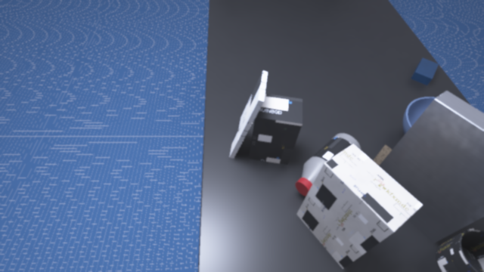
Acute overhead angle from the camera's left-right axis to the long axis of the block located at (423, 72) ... 54 degrees
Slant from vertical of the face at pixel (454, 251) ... 1 degree
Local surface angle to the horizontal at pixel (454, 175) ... 90 degrees
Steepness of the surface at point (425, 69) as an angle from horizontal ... 0 degrees
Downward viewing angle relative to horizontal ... 51 degrees
